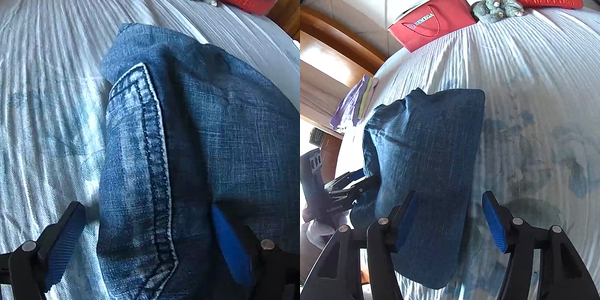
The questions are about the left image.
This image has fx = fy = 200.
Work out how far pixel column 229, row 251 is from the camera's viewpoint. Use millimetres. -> 82 mm
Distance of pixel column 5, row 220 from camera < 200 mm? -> yep
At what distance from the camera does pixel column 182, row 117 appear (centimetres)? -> 11.6 cm
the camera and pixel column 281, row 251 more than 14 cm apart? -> nope
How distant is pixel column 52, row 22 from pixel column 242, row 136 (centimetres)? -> 24.2 cm
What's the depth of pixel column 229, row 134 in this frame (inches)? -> 4.9 in
